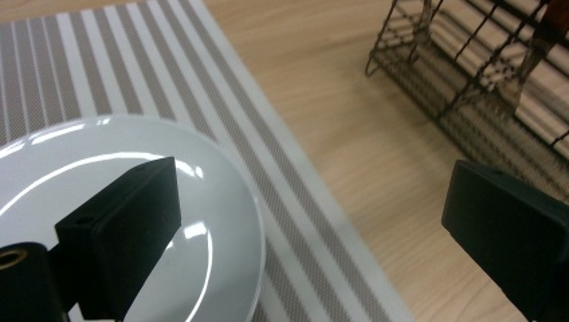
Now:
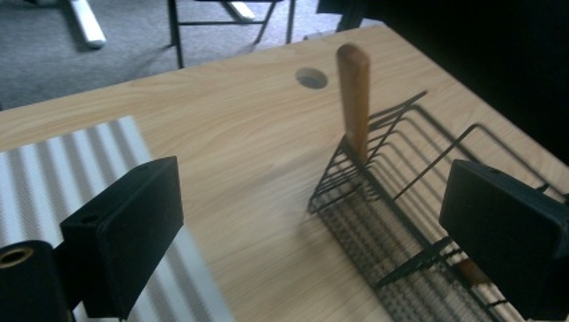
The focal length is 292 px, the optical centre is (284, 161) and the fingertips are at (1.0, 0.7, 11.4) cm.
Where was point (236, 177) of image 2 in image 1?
[296, 44]
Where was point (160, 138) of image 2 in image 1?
[224, 11]
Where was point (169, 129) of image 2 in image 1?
[232, 5]
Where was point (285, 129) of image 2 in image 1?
[340, 14]
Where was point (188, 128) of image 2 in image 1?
[249, 5]
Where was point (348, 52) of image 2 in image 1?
out of view
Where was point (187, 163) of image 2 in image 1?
[249, 30]
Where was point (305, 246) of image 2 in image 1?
[363, 99]
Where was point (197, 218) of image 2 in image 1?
[260, 69]
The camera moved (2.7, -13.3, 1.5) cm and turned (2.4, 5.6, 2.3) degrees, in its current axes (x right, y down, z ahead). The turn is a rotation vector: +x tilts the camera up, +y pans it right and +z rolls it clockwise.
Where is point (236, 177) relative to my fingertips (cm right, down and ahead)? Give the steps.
Match in image 1: (296, 44)
Lens distortion: small
Without the rotation = (296, 44) rotated by (-2.4, -5.6, -2.3) degrees = (263, 58)
Disparity in y = 58 - 177 = -119 px
Pixels from centre = 58 - 161 = -103 px
Depth = (focal length * move down - pixels from centre * move ahead) / disparity = (292 * (-13.3) - (-103) * 1.5) / (-119) = (-3883.6 - (-154.5)) / (-119) = -3729.1 / (-119) = 31.3 cm
Right of the camera = (x - centre x) * depth / focal length = (236 - 284) * 31.3 / 292 = -5.1 cm
Down from the camera = (y - centre y) * depth / focal length = (177 - 161) * 31.3 / 292 = 1.7 cm
From the fingertips = (right, down, depth) - fingertips = (-5.1, 1.7, 31.3) - (1.0, 0.7, 11.4) = (-6.1, 1.0, 19.9) cm
Between the fingers? no
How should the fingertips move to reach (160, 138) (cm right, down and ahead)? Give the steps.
Match in image 1: (224, 11)
Lens distortion: small
Without the rotation = (224, 11) rotated by (-2.4, -5.6, -2.3) degrees = (189, 26)
Disparity in y = 26 - 138 = -112 px
Pixels from centre = 26 - 161 = -135 px
Depth = (focal length * move down - pixels from centre * move ahead) / disparity = (292 * (-13.3) - (-135) * 1.5) / (-112) = (-3883.6 - (-202.5)) / (-112) = -3681.1 / (-112) = 32.9 cm
Right of the camera: about -14.1 cm
Down from the camera: about -2.5 cm
From the fingertips = (right, down, depth) - fingertips = (-14.1, -2.5, 32.9) - (1.0, 0.7, 11.4) = (-15.1, -3.2, 21.5) cm
Between the fingers? no
